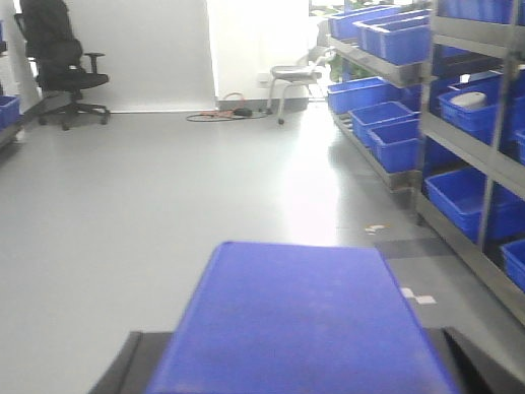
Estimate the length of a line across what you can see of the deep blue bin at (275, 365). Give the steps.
Actual size ≈ 4.3 cm
Opposite edges: (158, 365), (442, 365)
Apparent size = 442 - 158 = 284 px
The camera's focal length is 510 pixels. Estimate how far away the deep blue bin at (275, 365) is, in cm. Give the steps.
Distance = focal length · actual size / apparent size = 510 · 4.3 / 284 = 7.7 cm
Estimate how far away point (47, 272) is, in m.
2.16
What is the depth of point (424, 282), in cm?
203.0
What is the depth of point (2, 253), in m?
2.33
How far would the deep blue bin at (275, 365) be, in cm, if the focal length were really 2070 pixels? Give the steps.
Distance = focal length · actual size / apparent size = 2070 · 4.3 / 284 = 31.3 cm
